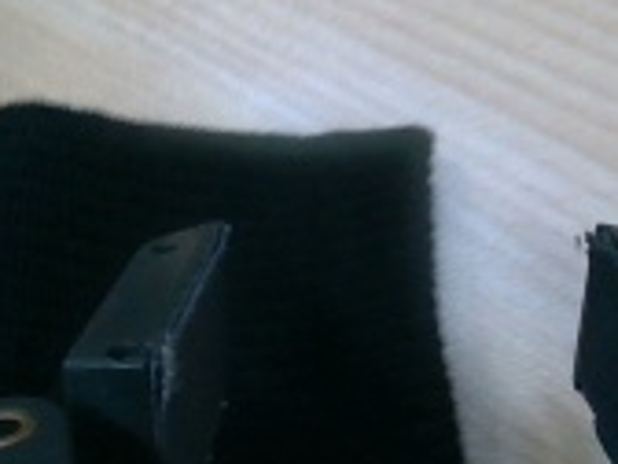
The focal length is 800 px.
Estimate, in the real 3D scene, the distance from the point at [469, 399] to the point at [68, 230]. In cm, please. Number only.
6.3

How far back from the lens is the point at [49, 447], in cm? Number only.
6.3

Tell me which of the point at [152, 377] and the point at [303, 344] sits nearer to the lens.
point at [152, 377]

Give me the range from the camera to the point at [505, 303]. In cm, please. Number only.
12.7

Estimate the distance between the camera and the point at [469, 399]. In cm, please. Number only.
12.0

Guess how far the point at [68, 230] is from the lens. In cm, please. Number only.
10.3

Quick one: depth of the point at [178, 197], in cm? Number only.
11.7

